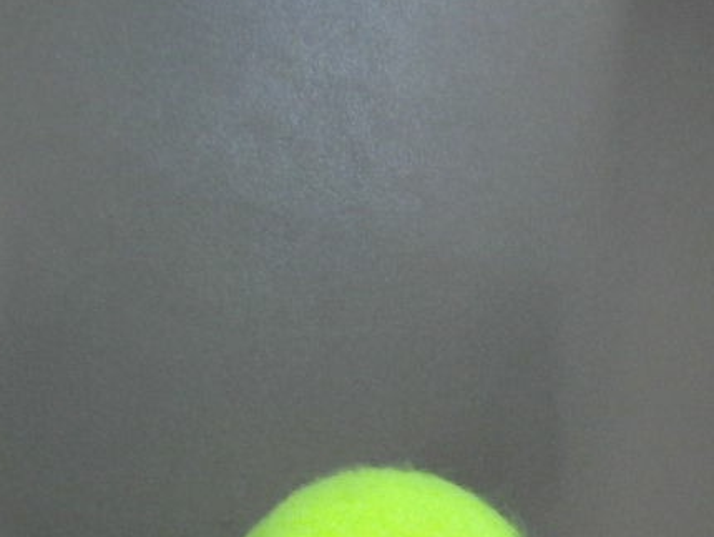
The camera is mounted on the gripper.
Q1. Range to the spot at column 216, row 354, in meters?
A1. 0.193 m, roughly.

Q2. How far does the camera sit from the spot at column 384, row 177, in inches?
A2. About 8.3 in.

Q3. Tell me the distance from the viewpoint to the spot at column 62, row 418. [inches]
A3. 7.2 in or so.

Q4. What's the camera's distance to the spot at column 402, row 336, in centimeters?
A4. I'd estimate 20.5 cm.

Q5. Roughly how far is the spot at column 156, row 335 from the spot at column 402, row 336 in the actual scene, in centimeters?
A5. Best guess: 6.4 cm.

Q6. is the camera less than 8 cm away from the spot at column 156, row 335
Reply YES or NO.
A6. NO

